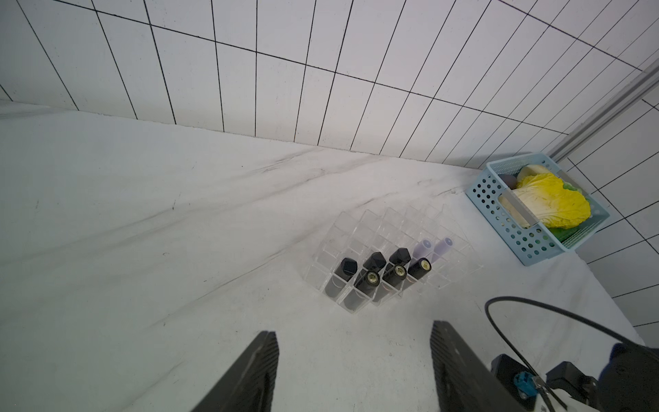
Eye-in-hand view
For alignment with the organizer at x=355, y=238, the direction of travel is right.
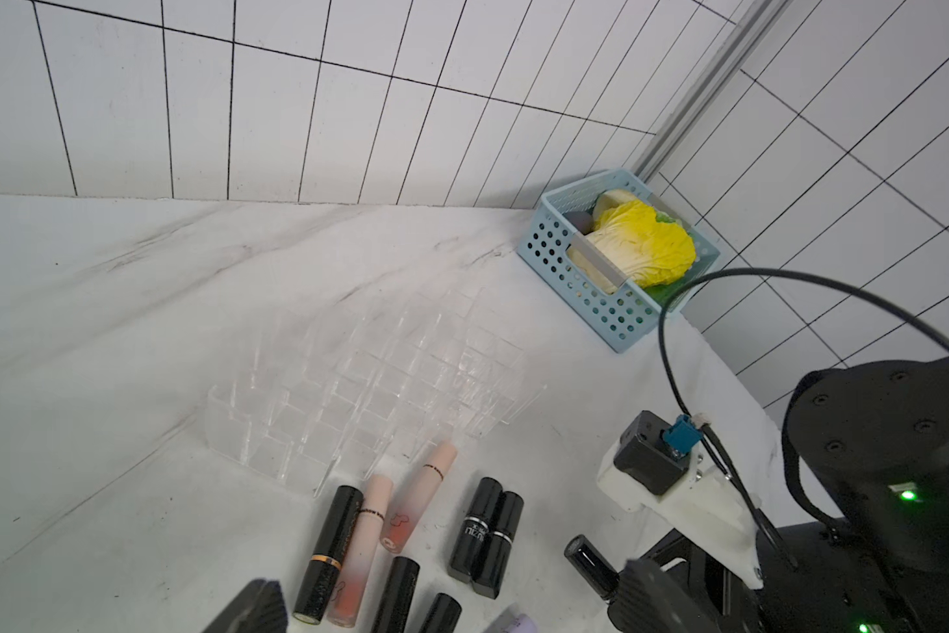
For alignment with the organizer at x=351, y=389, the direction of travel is left.
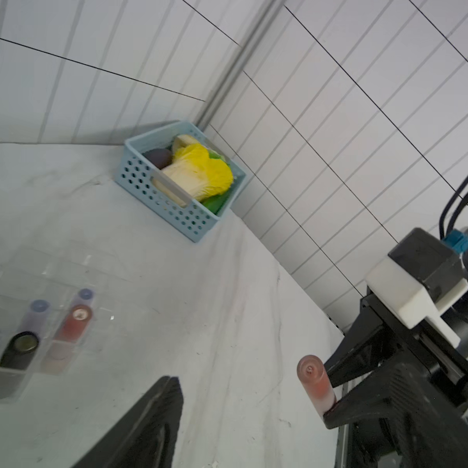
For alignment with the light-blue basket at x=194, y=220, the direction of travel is left.
